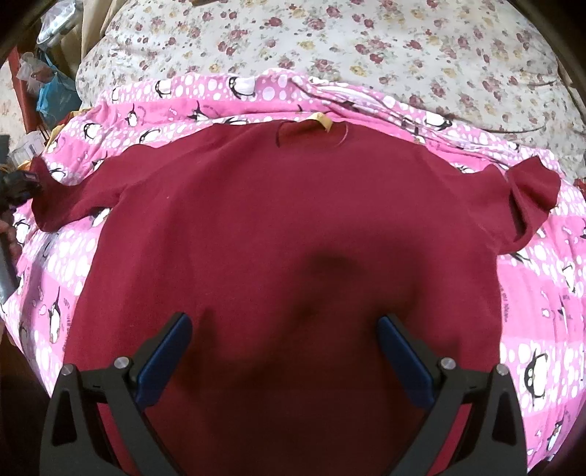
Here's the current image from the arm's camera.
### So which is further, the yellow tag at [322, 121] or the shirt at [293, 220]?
The yellow tag, by depth.

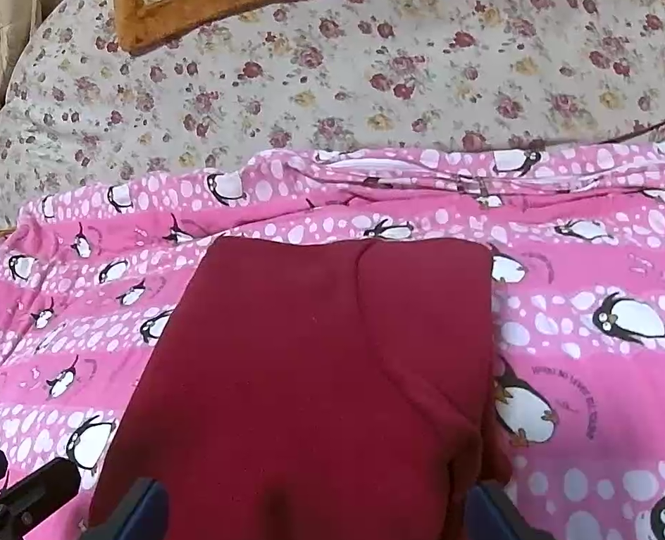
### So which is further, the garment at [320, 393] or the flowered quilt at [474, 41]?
The flowered quilt, by depth.

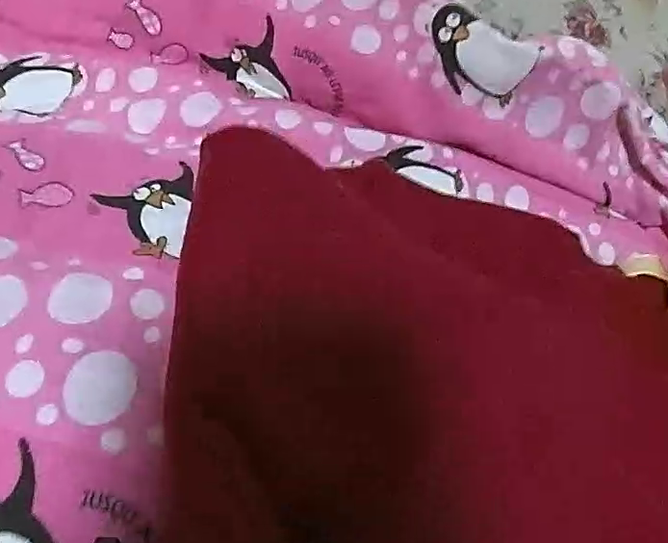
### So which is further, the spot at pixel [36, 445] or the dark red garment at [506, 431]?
The dark red garment at [506, 431], by depth.

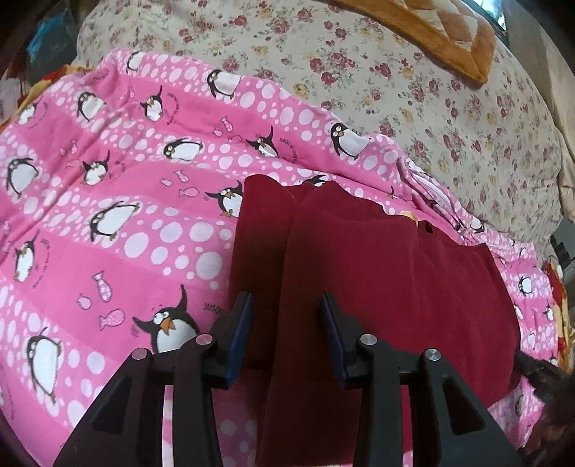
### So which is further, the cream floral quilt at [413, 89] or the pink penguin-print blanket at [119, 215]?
The cream floral quilt, by depth.

